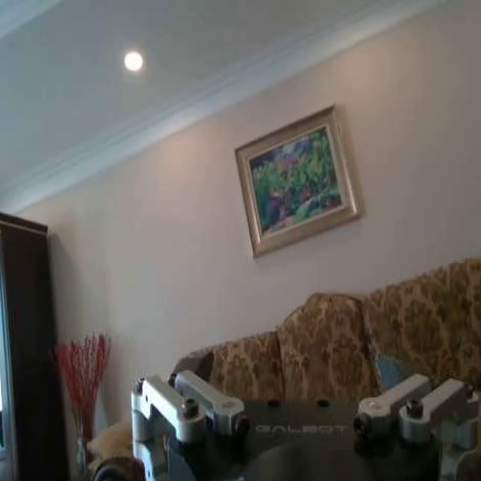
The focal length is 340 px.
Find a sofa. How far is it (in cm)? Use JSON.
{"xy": [373, 339], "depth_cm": 189.6}
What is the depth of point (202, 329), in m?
2.469
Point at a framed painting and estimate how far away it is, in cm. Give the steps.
Position in the image: (298, 180)
Edge pixels: (243, 200), (347, 161)
Size in the image = √((347 - 243)² + (200 - 161)²) = 111 px
True size ≈ 77.8 cm
Depth = focal length × true size / size in the image = 340 × 77.8 / 111 = 238.3 cm
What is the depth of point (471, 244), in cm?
211.0
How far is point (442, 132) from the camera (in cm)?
222.7
